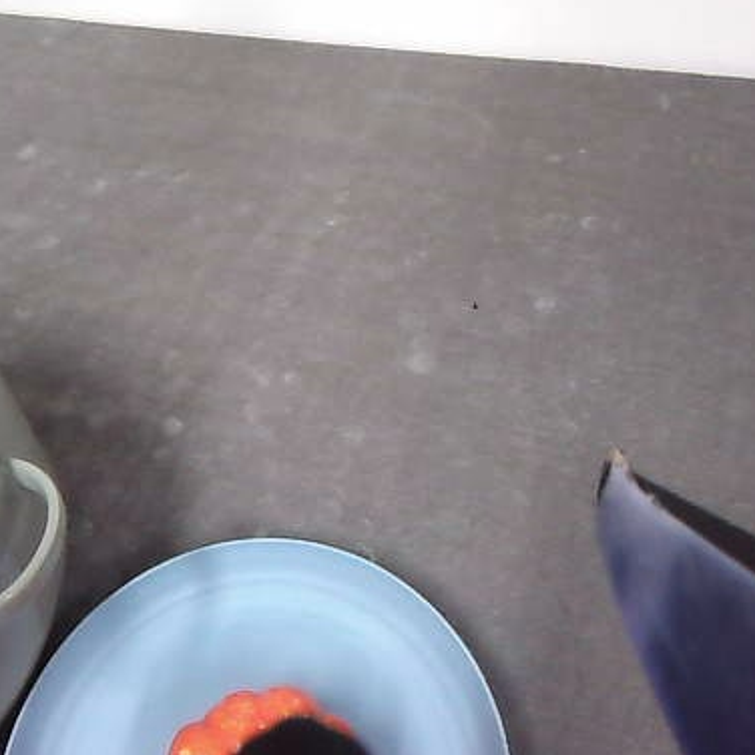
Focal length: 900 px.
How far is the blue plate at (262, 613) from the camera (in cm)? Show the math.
Real size ~ 18.2 cm
Edge pixels: (47, 666), (476, 666)
Size in pixels = 476 - 47 = 429 px
Distance = focal length * real size / size in pixels = 900 * 18.2 / 429 = 38.2 cm
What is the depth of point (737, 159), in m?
0.624
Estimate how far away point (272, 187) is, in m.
0.650
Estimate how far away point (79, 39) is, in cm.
83.2
